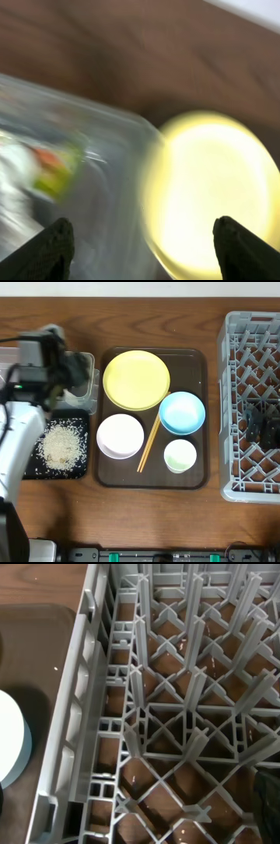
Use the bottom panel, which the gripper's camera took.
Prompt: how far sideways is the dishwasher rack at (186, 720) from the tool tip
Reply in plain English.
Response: Approximately 2.7 in to the right.

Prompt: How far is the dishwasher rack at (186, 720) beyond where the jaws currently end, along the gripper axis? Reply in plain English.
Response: 6.5 in or so.

